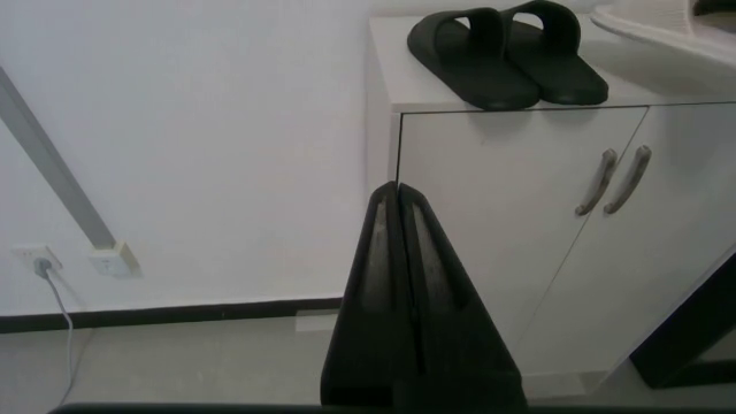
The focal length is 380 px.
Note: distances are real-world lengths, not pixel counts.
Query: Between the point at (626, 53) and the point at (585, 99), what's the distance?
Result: 163 millimeters
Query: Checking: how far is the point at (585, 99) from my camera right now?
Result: 290 millimeters
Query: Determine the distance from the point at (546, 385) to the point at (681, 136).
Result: 642 millimeters
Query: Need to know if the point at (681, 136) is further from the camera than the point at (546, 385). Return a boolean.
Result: false
